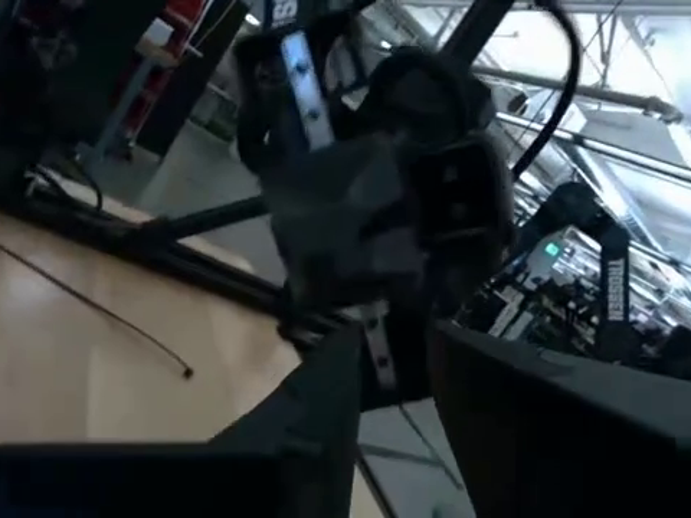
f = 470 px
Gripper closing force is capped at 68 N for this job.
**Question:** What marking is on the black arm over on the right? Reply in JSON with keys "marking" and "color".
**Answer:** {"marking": "printed lettering", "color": "white"}

**Question:** Tell me: the very thin black strip seen at (51, 278) or the surface at (634, 203), which is nearer the camera?
**Answer:** The very thin black strip seen at (51, 278).

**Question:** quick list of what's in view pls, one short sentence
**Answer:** Dark gripper fingers, black robot arms, black frame bars, cables, a light wood-look surface and a bright ceiling with pipes.

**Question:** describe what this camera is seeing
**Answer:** A tilted, slightly blurry view past dark gripper fingers in a workshop, with black robot arm hardware and frame bars beside a light wood-look surface.

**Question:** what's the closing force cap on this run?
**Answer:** The closing force is capped at 68 N.

